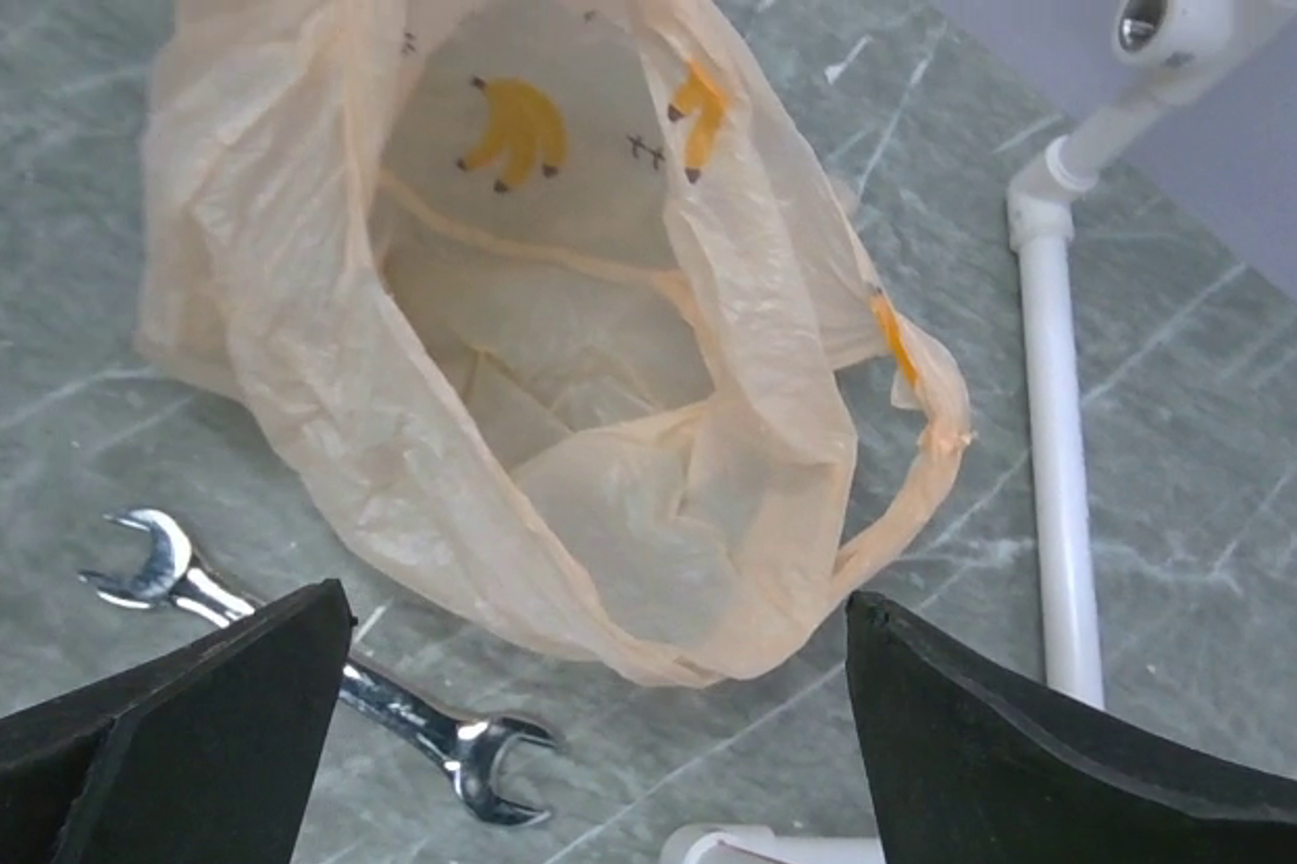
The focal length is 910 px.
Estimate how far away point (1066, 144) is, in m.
0.479
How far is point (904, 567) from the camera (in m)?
0.461
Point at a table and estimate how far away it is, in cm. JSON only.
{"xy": [1187, 479], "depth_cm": 51.4}
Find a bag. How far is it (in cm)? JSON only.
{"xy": [558, 354], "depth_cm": 44.6}
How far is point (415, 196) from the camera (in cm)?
45.2
